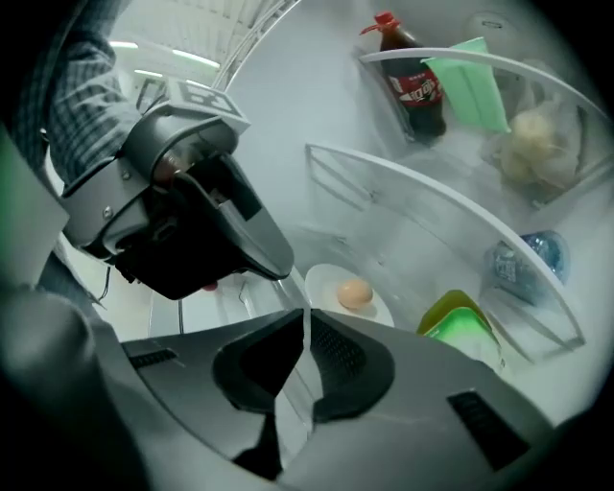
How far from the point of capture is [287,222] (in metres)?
0.310

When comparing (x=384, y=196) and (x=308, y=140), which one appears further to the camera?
(x=384, y=196)

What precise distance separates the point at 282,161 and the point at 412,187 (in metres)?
0.337

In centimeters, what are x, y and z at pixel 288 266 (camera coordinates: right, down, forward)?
(-1.7, 1.9, 11.7)

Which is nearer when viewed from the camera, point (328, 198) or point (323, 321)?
point (323, 321)

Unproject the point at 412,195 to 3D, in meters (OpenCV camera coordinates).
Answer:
(0.272, -0.126, 0.328)

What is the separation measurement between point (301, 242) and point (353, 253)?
16.5cm

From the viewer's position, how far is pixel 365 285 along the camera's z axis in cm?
19.7

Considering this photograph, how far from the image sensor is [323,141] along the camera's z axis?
0.230 m

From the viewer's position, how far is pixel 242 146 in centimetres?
17.3

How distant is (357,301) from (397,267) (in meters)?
0.233

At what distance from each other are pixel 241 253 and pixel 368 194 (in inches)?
15.26

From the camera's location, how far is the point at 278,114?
168 millimetres

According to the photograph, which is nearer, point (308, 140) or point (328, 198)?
point (308, 140)

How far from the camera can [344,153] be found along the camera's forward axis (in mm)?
162

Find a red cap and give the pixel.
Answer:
(386, 18)

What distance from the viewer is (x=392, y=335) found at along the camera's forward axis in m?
0.064

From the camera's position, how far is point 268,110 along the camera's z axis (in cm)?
15.8
